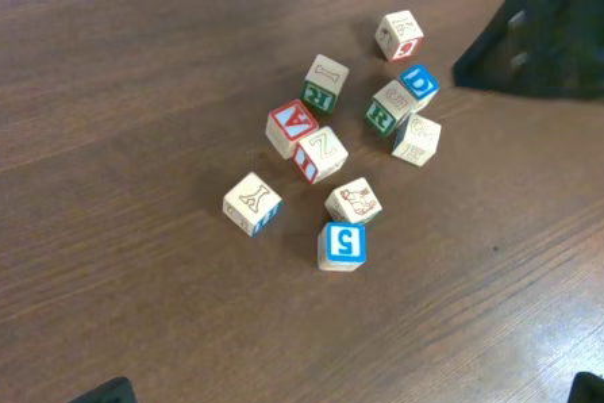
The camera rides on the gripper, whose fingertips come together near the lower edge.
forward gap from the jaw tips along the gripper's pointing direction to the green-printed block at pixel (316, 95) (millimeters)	320
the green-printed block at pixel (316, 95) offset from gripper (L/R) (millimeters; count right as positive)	-33
